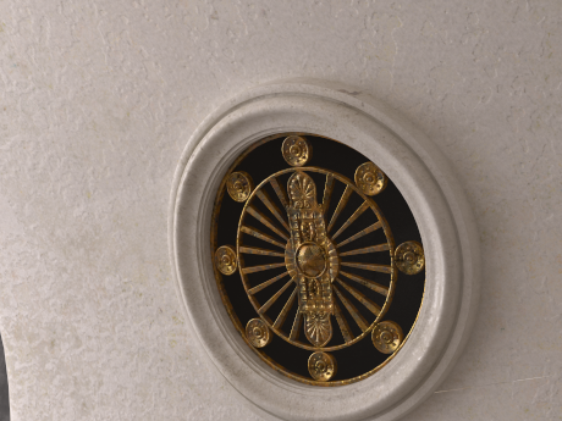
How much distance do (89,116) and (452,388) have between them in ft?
5.62

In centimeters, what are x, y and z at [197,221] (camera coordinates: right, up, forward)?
(-30, -4, 394)

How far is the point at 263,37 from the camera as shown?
3616 mm

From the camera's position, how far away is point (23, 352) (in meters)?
4.64

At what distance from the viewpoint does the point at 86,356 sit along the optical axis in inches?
175

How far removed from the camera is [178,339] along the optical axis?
4.16 m

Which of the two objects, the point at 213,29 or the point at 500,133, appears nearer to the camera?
the point at 500,133

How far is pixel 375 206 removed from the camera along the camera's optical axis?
11.8 ft

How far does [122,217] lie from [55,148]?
40cm

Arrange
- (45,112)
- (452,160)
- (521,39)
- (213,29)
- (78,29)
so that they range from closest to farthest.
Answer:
(521,39)
(452,160)
(213,29)
(78,29)
(45,112)

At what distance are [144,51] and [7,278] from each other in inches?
52.9

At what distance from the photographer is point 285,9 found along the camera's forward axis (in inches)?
139

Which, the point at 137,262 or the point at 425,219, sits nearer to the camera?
the point at 425,219

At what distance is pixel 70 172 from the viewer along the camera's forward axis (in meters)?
4.31

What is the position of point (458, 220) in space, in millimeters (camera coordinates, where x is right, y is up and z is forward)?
(549, -32, 3384)

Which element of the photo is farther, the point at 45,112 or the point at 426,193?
the point at 45,112

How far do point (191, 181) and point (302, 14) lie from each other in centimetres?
74

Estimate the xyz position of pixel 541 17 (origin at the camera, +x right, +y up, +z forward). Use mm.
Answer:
(729, 536, 3126)

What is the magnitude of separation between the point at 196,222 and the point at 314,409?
80cm

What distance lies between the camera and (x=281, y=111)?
357 cm

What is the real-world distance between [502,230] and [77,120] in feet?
5.66

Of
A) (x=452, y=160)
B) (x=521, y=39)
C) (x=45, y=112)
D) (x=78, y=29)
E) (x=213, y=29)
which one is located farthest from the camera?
(x=45, y=112)

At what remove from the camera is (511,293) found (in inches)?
134
